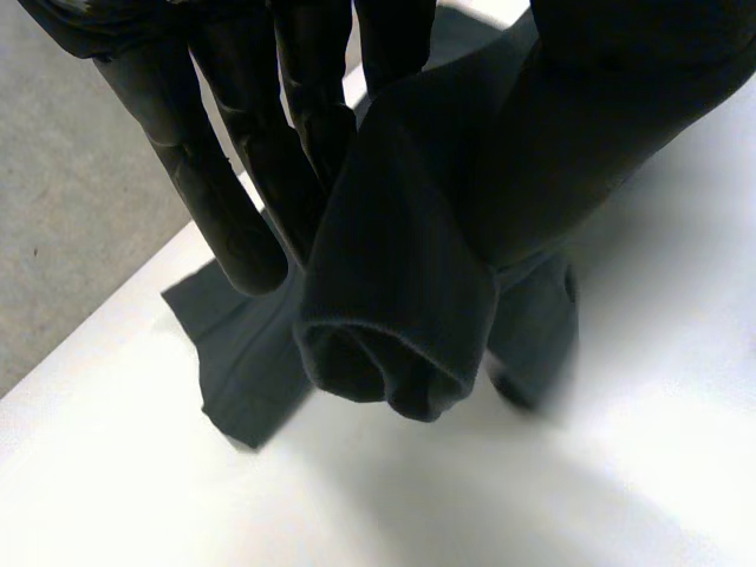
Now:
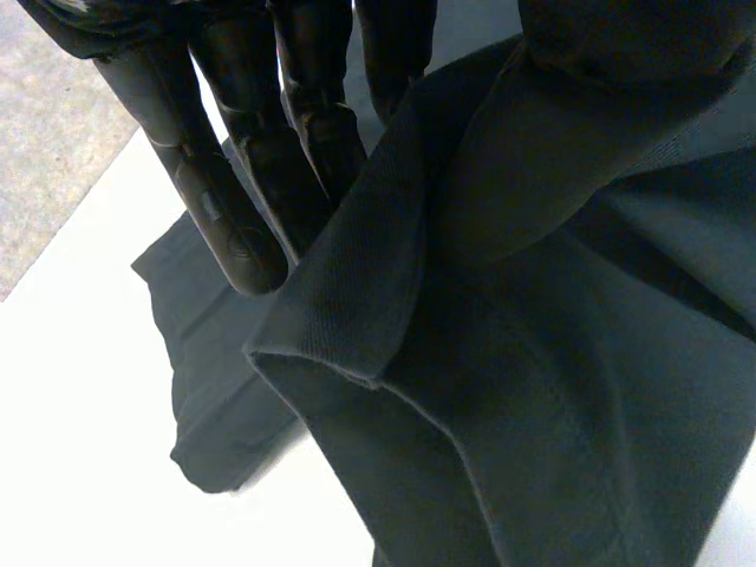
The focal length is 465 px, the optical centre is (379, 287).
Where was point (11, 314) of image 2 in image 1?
[21, 398]
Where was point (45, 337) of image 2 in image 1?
[51, 426]
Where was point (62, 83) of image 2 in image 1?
[121, 184]
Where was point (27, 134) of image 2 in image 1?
[80, 225]
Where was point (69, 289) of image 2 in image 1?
[86, 378]
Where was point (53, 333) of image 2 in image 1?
[61, 423]
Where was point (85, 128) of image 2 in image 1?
[133, 224]
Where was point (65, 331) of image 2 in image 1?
[74, 422]
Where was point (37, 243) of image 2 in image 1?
[64, 328]
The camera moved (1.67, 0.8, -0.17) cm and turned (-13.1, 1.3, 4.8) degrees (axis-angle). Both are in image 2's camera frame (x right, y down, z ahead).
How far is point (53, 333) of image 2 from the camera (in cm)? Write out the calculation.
In image 1: (61, 423)
Lens distortion: small
Corrected for the turn = (61, 423) rotated by (13.1, -1.3, -4.8) degrees = (68, 340)
Shift in x = 68 - 53 = 15 px
Pixels from centre = 68 - 379 = -311 px
Depth = (focal length * move right - pixels from centre * move ahead) / shift = (465 * 1.67 - (-311) * (-0.17)) / 15 = (776.55 - 52.87) / 15 = 723.68 / 15 = 48.2 cm
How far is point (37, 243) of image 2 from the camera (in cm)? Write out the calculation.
In image 1: (64, 328)
Lens distortion: small
Corrected for the turn = (64, 328) rotated by (13.1, -1.3, -4.8) degrees = (49, 248)
Shift in x = 49 - 37 = 12 px
Pixels from centre = 49 - 379 = -330 px
Depth = (focal length * move right - pixels from centre * move ahead) / shift = (465 * 1.67 - (-330) * (-0.17)) / 12 = (776.55 - 56.1) / 12 = 720.45 / 12 = 60.0 cm
